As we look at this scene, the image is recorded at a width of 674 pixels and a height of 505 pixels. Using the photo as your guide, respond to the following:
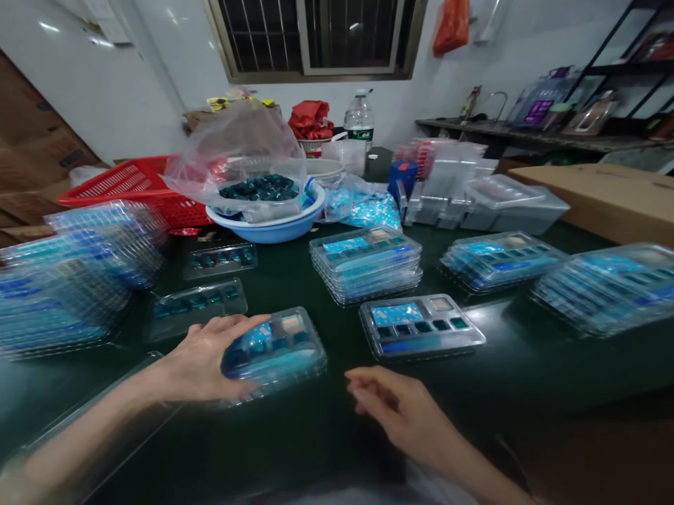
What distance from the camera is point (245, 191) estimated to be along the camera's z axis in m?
0.484

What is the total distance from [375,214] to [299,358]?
1.484ft

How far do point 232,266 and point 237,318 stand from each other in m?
0.263

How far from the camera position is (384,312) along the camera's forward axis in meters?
0.367

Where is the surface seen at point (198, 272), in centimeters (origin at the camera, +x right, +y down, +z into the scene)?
(-32.0, 6.1, 50.4)

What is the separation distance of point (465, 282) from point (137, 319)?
59.5 cm

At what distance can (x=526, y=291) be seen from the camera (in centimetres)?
39.6

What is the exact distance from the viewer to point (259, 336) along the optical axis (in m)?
0.311

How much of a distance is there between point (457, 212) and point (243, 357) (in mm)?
558

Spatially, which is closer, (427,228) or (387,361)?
(387,361)

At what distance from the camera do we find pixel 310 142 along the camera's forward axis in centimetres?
114.2

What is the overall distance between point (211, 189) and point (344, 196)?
32.4cm

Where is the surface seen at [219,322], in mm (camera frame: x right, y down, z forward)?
(-153, 121, 287)

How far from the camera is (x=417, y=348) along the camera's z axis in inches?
12.16

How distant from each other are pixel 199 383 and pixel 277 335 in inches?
4.50

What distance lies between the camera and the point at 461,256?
41.2cm

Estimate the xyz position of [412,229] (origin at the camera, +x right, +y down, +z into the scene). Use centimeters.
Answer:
(21.4, -9.0, 64.2)

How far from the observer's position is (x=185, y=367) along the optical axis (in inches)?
8.48

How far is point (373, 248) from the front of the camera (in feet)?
1.148
